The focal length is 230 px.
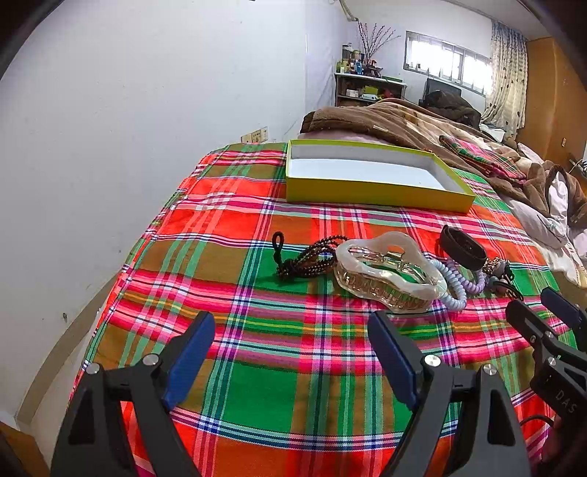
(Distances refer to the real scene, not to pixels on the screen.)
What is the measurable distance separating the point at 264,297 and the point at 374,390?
0.355 feet

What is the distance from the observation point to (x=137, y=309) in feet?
0.526

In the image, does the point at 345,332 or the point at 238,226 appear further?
the point at 238,226

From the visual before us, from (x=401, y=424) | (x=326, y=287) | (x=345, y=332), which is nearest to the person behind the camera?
(x=401, y=424)

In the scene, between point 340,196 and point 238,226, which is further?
point 340,196

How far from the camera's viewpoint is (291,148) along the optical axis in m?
0.348

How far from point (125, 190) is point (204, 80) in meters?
0.586

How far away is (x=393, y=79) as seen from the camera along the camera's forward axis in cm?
171.7

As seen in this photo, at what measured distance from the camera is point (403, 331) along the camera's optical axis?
0.150 m

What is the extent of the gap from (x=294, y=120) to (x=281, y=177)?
146.6 cm

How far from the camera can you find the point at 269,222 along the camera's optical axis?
0.783 feet

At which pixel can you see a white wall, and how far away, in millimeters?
(110, 147), 531 millimeters

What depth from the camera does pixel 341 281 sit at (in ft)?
0.585

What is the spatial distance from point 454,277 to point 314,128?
0.527 metres

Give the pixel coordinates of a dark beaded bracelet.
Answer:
(306, 255)

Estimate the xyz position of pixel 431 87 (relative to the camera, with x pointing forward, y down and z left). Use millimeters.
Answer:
(1556, -1753, -1497)

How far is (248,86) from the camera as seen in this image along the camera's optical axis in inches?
38.36

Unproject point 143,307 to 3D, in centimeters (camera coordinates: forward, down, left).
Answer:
(16.3, 4.7, 12.8)

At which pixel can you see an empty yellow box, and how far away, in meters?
[374,193], 0.251 meters

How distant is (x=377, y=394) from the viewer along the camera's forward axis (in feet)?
0.388
